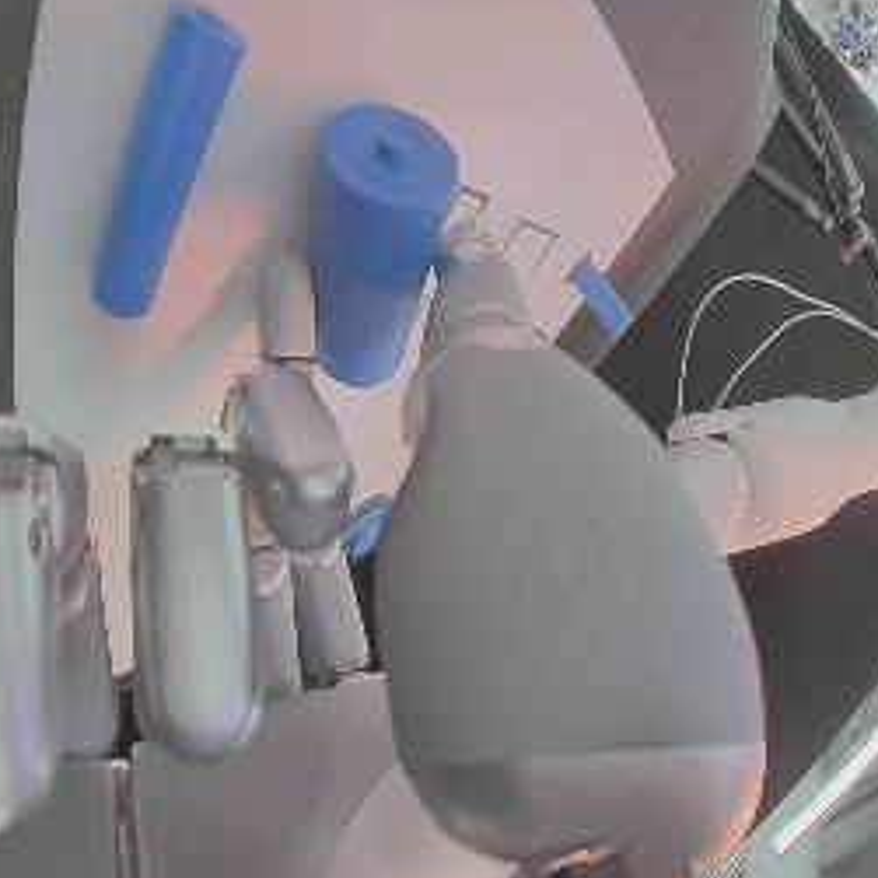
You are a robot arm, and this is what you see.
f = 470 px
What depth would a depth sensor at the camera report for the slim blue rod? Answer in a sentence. It's about 8.1 cm away.
